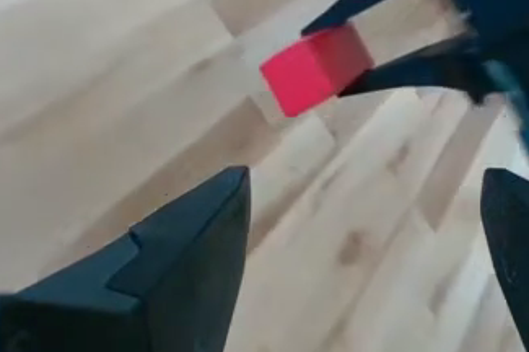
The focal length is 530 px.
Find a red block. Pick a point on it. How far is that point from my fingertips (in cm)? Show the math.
Where the fingertips would meet: at (376, 195), depth ≈ 11.0 cm
Red block: at (318, 66), depth ≈ 23.1 cm
Ahead = object depth − fingertip depth = 23.1 − 11.0 = 12.1 cm
Right of the fingertips ≈ -1.4 cm
Down from the fingertips ≈ -3.5 cm
Total distance = √(ahead² + right² + down²) = √(12.1² + (-1.4)² + (-3.5)²) = 12.7 cm
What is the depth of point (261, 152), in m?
0.41
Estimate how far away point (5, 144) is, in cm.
29.2
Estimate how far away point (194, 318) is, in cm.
7.3
